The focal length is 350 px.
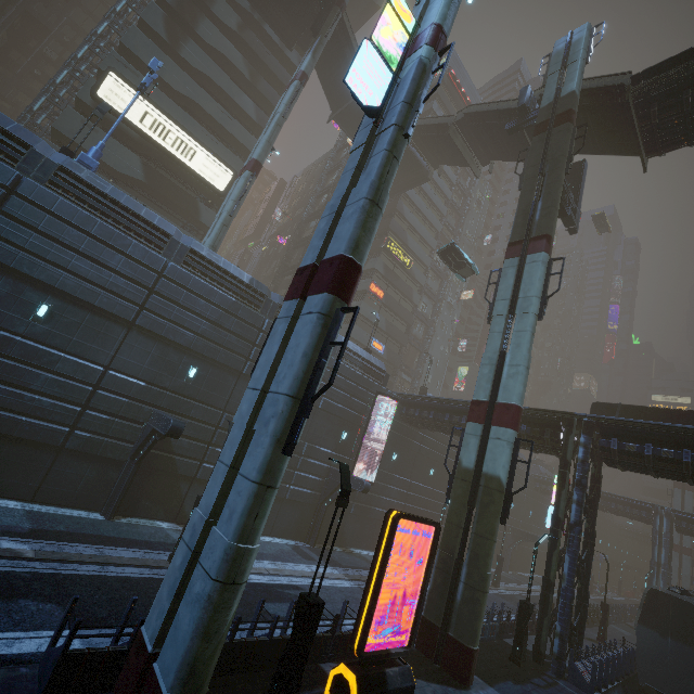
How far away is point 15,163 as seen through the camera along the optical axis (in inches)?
566

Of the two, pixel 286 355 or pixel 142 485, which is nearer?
pixel 286 355

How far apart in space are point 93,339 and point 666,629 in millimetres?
32967

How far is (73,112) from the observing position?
2430 cm

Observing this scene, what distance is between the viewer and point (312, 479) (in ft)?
75.9

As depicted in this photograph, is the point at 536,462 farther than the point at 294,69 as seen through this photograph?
Yes

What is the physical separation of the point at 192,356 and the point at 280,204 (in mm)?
44396

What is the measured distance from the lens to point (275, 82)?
117ft

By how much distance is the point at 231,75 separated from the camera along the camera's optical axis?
33062 millimetres

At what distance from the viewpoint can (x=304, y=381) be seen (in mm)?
7527

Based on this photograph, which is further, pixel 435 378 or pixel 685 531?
pixel 435 378

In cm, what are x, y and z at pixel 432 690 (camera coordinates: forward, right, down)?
(1112, 273, 1100)

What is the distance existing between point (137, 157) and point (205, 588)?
31.1 m

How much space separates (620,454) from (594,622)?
69.4 feet

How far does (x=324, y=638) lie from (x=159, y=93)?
36.9m

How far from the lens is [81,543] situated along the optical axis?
12.4 m

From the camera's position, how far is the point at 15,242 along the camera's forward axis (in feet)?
45.5

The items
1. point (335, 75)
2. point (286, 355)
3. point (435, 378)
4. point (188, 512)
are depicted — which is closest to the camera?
point (286, 355)

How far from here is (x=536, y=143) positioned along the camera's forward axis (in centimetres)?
2078

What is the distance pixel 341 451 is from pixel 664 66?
29.0m

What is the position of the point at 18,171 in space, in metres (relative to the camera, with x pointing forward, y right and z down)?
(14.27, -13.49, -7.20)

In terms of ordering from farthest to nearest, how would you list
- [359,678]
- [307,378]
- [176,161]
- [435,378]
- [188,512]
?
[435,378] > [176,161] > [188,512] > [359,678] > [307,378]

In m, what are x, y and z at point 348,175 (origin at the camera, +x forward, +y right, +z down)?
(10.51, 0.05, -5.20)
